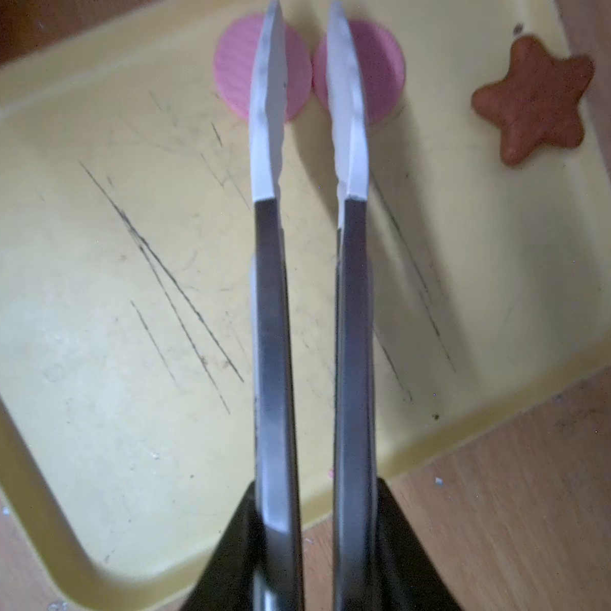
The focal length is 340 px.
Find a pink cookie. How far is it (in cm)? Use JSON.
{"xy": [239, 39], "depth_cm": 14.9}
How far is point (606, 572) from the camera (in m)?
0.193
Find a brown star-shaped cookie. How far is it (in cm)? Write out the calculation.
Location: (531, 103)
Endpoints: (473, 93), (577, 109)
Apparent size = √((577 - 473)² + (109 - 93)²) = 105 px
Real size ≈ 4.8 cm
Depth = focal length · real size / apparent size = 340 · 4.8 / 105 = 15.5 cm
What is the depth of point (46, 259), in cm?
15.1
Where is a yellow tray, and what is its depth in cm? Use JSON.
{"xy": [53, 316], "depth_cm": 15.3}
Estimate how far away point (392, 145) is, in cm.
16.2
